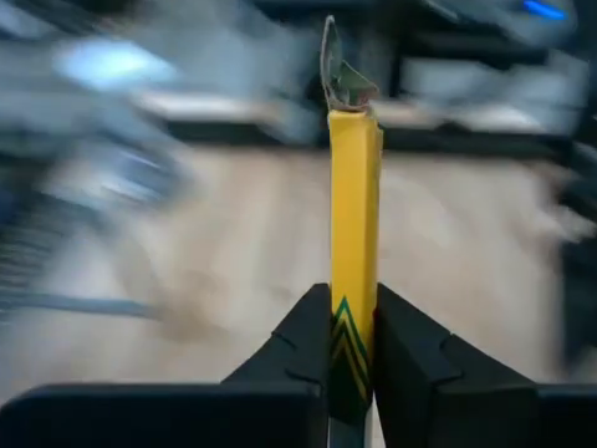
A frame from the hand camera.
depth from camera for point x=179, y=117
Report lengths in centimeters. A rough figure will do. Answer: 68
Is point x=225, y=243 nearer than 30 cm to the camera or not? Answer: No.
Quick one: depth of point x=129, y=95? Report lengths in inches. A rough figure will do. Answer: 17
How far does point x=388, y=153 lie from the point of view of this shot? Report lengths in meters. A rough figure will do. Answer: 0.62
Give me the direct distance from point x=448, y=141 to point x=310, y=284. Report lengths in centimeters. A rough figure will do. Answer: 34
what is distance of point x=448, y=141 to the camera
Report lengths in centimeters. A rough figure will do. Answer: 60
